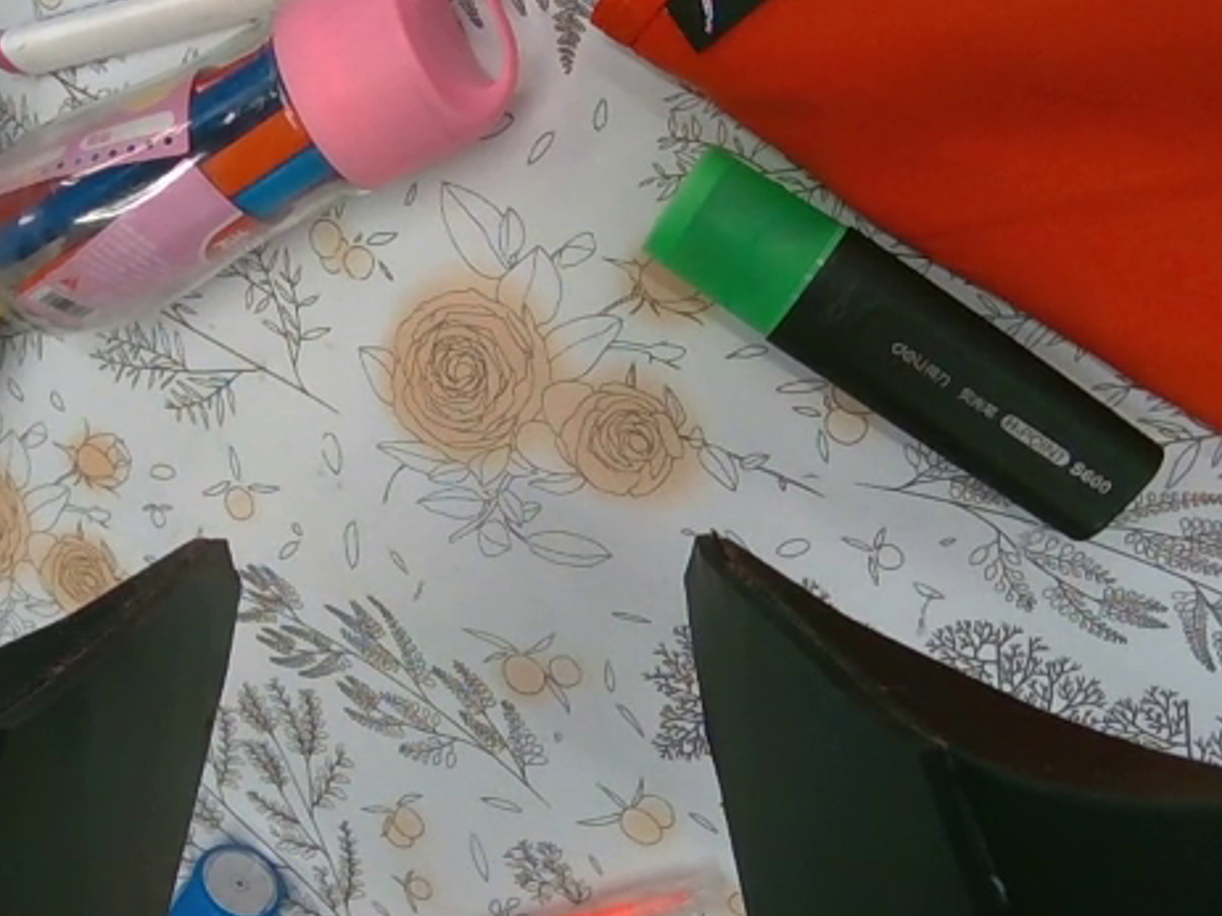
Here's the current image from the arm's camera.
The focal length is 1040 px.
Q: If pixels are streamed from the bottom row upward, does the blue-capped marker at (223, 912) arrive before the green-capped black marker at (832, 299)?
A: yes
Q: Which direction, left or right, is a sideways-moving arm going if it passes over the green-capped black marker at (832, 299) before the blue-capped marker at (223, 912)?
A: left
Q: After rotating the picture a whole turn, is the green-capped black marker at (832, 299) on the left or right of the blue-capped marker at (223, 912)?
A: right
